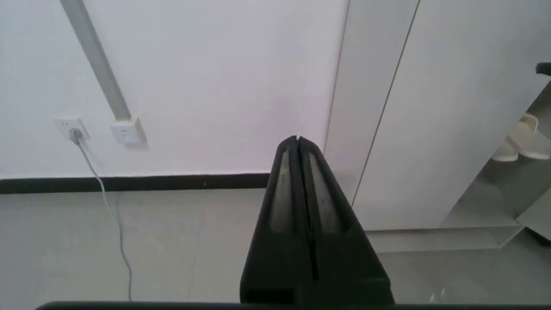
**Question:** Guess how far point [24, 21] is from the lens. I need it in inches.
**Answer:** 21.5

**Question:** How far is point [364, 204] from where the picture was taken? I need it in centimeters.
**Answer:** 60.6

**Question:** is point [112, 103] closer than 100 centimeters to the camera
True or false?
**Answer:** True

